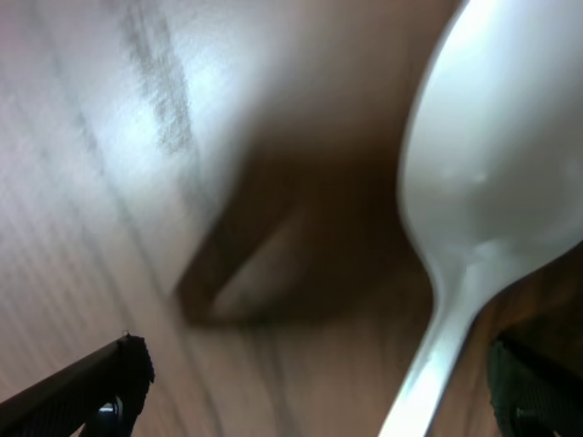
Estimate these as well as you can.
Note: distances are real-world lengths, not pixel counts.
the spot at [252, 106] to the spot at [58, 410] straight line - 63 millimeters
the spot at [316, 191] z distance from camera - 80 millimeters
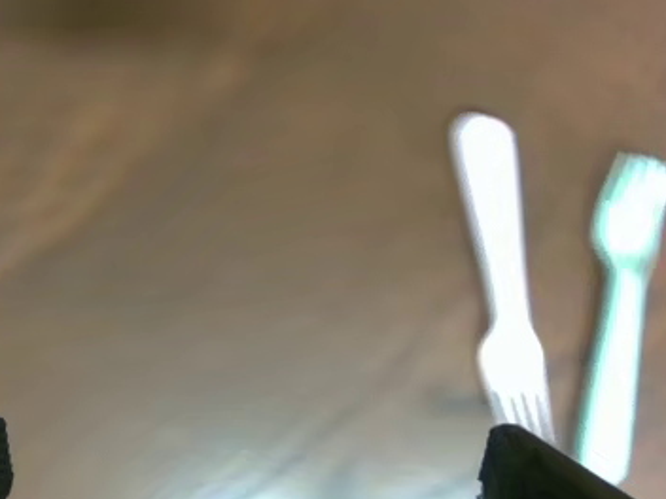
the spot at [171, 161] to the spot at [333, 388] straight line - 140 millimeters
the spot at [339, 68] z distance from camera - 312 millimeters
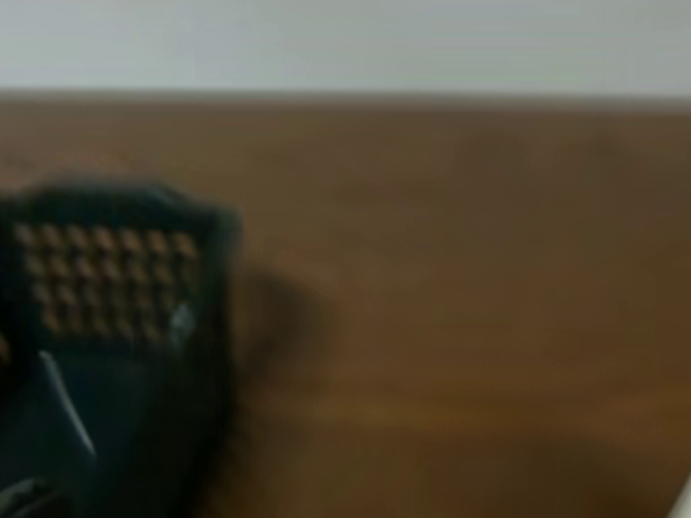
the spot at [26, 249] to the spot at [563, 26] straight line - 401 millimeters
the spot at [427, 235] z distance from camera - 444 millimeters
